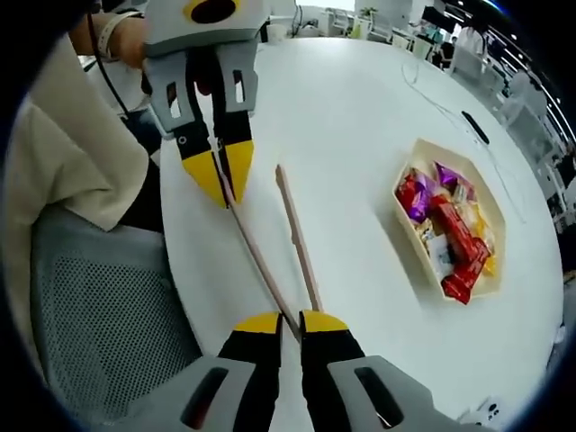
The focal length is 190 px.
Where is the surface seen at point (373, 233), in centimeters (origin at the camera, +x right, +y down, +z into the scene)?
(8.1, 1.1, 17.6)

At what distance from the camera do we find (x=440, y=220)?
0.15 m

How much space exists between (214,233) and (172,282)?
0.262 feet

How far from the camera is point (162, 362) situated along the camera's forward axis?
0.12m

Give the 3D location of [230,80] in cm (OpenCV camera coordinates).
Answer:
(-4.2, -9.8, 9.9)

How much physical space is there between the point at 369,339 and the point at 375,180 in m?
0.17

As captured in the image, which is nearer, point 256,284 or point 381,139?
point 256,284

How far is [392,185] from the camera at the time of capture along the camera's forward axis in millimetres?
198

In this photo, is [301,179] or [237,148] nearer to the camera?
[237,148]

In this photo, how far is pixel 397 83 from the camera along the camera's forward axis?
0.32 m

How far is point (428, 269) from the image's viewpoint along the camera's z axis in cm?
13.8

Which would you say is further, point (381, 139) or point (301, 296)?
point (381, 139)

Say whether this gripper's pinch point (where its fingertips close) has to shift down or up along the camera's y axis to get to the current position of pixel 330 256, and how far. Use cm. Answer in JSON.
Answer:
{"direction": "up", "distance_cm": 2.5}

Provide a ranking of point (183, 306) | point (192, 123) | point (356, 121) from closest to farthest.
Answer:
point (192, 123)
point (183, 306)
point (356, 121)

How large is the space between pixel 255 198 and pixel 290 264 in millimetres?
77

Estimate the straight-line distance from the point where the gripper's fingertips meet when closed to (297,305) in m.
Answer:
0.03

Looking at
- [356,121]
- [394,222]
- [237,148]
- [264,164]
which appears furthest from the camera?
[356,121]

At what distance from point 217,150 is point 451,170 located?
31.5 cm

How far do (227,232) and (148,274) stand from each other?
0.11 meters

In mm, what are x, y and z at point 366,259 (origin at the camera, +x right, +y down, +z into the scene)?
(71, 35, 166)

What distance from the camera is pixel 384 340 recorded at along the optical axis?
13.5 cm

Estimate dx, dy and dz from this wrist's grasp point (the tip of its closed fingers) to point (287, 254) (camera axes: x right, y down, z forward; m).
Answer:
(-0.015, -0.027, 0.043)

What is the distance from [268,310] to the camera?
15.2cm

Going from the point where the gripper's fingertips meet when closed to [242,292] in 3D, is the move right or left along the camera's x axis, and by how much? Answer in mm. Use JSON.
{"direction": "left", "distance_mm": 55}

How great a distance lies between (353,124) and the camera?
240mm

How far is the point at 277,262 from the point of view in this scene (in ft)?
0.55

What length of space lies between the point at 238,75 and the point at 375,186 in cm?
17.5
